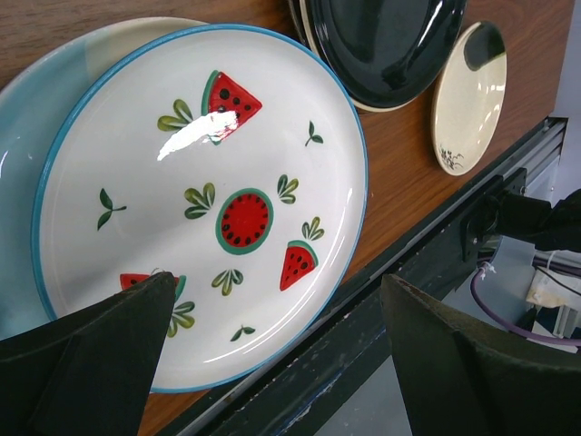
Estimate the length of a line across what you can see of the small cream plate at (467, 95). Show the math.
Actual size ≈ 14.8 cm
Edge pixels: (448, 173), (489, 23)
Size in pixels = √((489 - 448)² + (173 - 23)²) = 156 px
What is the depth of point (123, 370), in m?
0.102
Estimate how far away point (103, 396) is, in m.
0.092
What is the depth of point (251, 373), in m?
0.286
